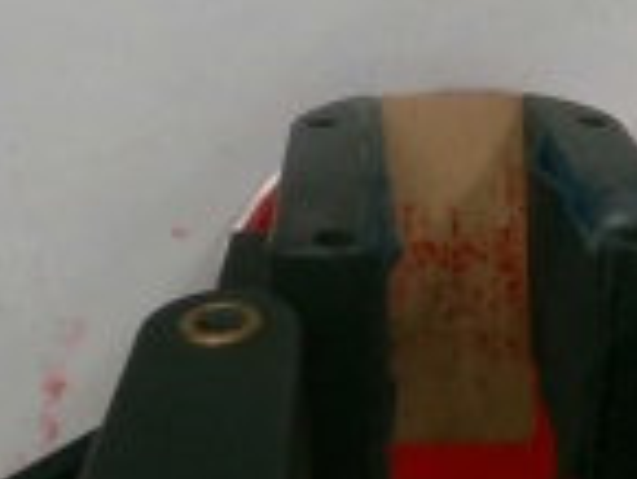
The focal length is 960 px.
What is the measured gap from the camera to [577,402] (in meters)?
0.088

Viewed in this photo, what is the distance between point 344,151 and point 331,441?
0.103 feet

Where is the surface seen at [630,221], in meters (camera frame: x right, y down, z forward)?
(0.028, -0.002, 0.083)

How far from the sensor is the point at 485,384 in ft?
0.338

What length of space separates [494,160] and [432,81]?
0.061 m

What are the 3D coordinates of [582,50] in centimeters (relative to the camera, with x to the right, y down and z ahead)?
(4.6, -3.3, 16.1)

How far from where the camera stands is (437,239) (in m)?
0.105

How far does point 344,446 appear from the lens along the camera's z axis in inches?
3.39

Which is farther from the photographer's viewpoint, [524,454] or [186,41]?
[186,41]

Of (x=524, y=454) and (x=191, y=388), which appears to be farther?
(x=524, y=454)

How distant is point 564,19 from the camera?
0.536ft

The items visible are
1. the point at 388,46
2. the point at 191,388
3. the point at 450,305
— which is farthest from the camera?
the point at 388,46

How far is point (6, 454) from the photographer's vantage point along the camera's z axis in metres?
0.159

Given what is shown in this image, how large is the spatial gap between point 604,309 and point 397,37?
96 mm

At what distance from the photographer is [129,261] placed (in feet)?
0.540

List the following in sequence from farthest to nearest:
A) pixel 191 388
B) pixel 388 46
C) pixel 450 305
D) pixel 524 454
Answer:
pixel 388 46 > pixel 524 454 > pixel 450 305 > pixel 191 388

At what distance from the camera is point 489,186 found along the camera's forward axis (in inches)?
4.16

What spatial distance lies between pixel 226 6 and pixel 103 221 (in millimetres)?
45

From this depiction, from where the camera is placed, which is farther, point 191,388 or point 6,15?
point 6,15

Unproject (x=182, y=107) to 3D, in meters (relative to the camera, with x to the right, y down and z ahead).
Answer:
(-0.023, -0.023, 0.171)

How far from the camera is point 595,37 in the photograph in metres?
0.162
